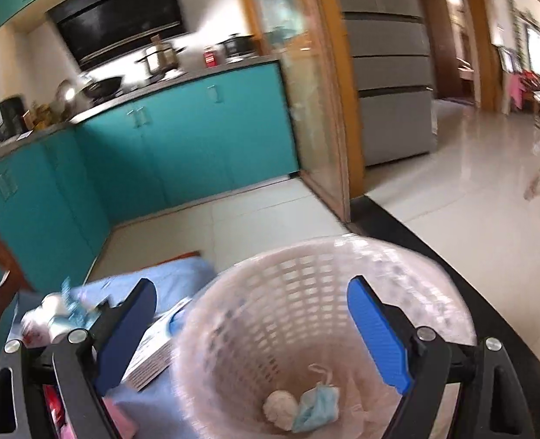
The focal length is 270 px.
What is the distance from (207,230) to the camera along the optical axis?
136.9 centimetres

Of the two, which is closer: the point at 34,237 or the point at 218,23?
the point at 34,237

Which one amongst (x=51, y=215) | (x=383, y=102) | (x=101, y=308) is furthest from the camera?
(x=383, y=102)

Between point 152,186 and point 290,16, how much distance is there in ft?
4.030

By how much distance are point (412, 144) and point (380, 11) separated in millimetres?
909

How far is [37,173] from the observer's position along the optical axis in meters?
0.829

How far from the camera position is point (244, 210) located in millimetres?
1479

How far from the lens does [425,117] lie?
4.961ft

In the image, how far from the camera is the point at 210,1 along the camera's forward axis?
1.431 meters

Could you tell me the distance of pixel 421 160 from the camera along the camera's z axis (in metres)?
1.614

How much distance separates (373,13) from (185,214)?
168.9cm

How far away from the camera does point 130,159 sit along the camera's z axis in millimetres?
1387

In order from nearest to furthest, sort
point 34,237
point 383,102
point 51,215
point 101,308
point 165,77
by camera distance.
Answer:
1. point 101,308
2. point 34,237
3. point 51,215
4. point 165,77
5. point 383,102

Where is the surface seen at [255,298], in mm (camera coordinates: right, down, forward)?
(-17, 102, 333)

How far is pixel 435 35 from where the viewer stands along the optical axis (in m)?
2.690

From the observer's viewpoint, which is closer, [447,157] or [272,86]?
[272,86]

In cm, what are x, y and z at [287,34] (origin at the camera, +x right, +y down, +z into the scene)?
(10.4, -92.3, 110.6)

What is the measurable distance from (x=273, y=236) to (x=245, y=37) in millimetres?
1353

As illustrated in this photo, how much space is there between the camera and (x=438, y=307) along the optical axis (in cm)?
21.6

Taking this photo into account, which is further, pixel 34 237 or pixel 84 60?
pixel 84 60

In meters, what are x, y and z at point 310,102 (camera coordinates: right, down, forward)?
(0.195, -0.543, 1.157)

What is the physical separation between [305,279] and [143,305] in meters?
0.277

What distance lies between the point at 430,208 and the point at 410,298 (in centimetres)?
109.0
